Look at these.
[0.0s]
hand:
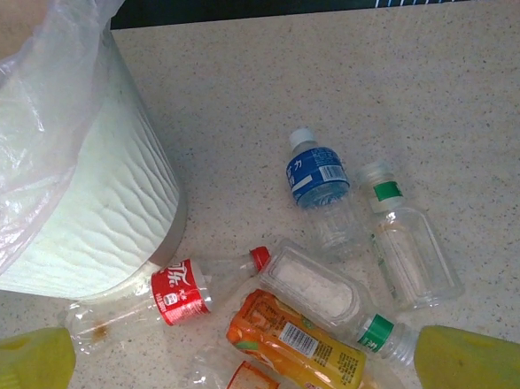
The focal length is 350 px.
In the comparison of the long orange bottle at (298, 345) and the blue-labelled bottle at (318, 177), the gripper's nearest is the long orange bottle.
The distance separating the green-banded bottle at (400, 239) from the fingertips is 30 cm.
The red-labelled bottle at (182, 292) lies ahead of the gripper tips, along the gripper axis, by 21 cm.
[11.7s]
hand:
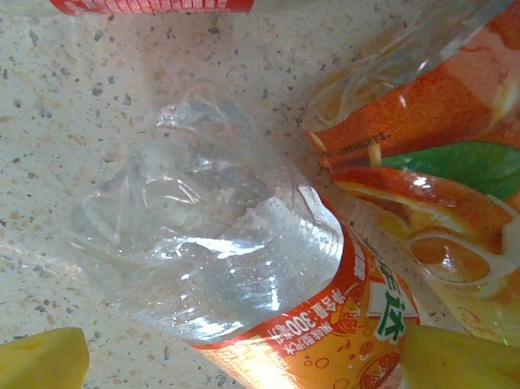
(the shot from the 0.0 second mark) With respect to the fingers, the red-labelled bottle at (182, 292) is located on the left.
